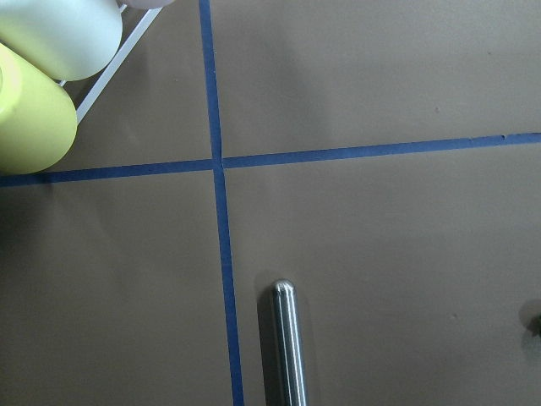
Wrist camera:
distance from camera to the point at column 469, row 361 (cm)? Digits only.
36.3
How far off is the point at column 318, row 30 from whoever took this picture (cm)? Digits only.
35.9
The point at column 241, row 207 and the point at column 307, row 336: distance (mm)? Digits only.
132
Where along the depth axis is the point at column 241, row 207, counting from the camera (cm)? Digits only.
35.9
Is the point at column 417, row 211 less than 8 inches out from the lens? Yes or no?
no
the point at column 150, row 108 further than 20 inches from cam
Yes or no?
no
